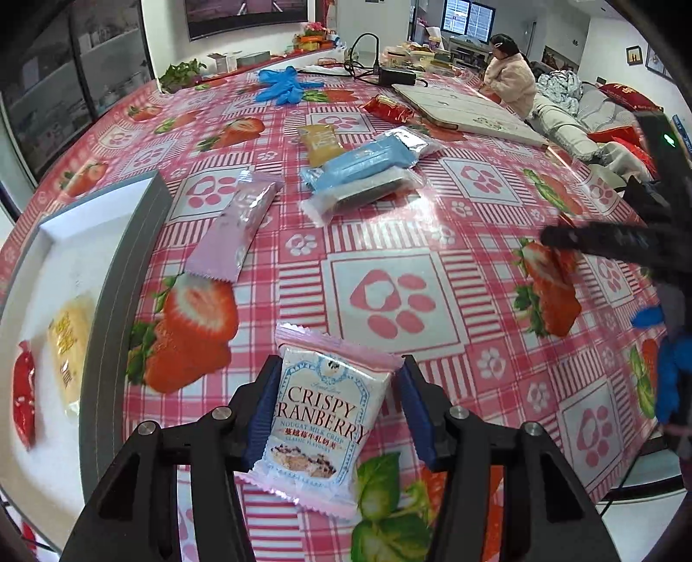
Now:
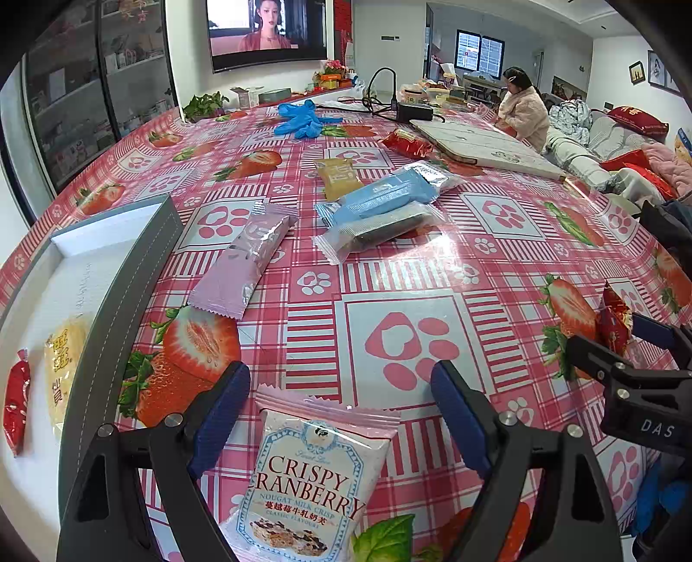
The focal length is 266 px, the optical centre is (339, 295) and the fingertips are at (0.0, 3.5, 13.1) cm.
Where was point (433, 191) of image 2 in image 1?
[412, 156]
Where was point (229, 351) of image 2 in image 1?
[227, 311]
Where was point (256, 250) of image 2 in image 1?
[246, 217]
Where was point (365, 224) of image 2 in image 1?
[347, 188]
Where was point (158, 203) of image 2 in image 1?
[148, 178]
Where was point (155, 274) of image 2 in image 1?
[149, 247]
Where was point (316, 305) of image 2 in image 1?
[304, 264]
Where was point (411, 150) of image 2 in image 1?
[393, 115]
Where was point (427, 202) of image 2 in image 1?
[407, 167]
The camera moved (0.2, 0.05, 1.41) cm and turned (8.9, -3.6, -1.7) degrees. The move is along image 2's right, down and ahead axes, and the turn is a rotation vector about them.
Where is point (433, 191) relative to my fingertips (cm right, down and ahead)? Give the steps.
Same point in image 1: (412, 156)
Lens distortion: too large to triangulate
Depth by eye ≈ 19.5 cm
Right of the camera ≈ 7.6 cm
Down from the camera ≈ -8.5 cm
Offset = (right, down, depth) − fingertips = (7.6, -8.5, 19.5) − (0.0, 3.5, 13.1) = (7.6, -12.0, 6.4) cm
Would closing now pinch that exact spot? no
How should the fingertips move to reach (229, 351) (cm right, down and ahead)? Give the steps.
Same point in image 1: (227, 311)
Lens distortion: small
Without the rotation = (227, 311) rotated by (-8.9, 3.6, 1.7) degrees = (243, 349)
Disparity in x = 243 − 229 = 14 px
Pixels from centre = 243 − 339 = -96 px
Depth = (focal length × move right − pixels from centre × move ahead) ÷ disparity = (266 × 0.2 − (-96) × 1.41) ÷ 14 = (53.2 − (-135.36)) ÷ 14 = 188.56 ÷ 14 = 13.5 cm
Right of the camera ≈ -6.0 cm
Down from the camera ≈ 3.0 cm
Offset = (right, down, depth) − fingertips = (-6.0, 3.0, 13.5) − (0.0, 3.5, 13.1) = (-6.0, -0.5, 0.4) cm
Would closing now pinch that exact spot? no
